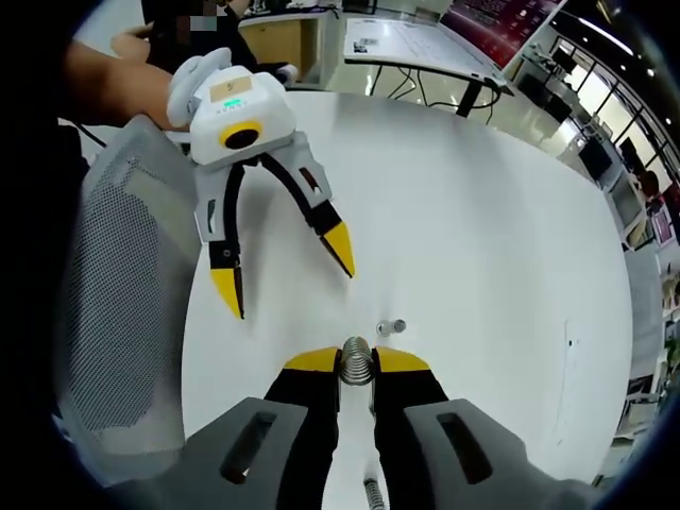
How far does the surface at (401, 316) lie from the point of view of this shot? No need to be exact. 23 centimeters
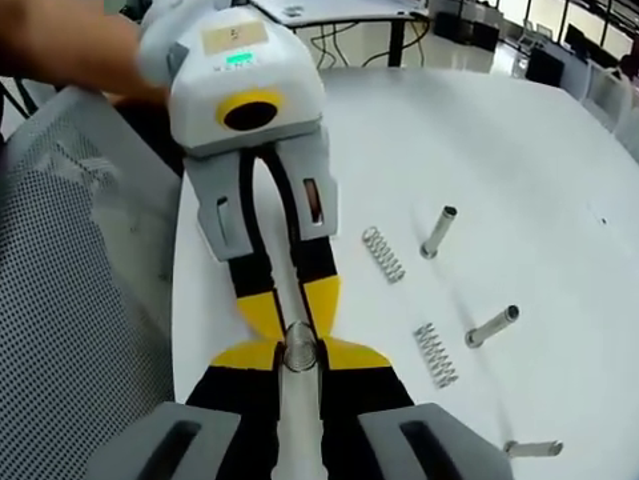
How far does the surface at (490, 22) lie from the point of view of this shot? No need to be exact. 310 centimeters
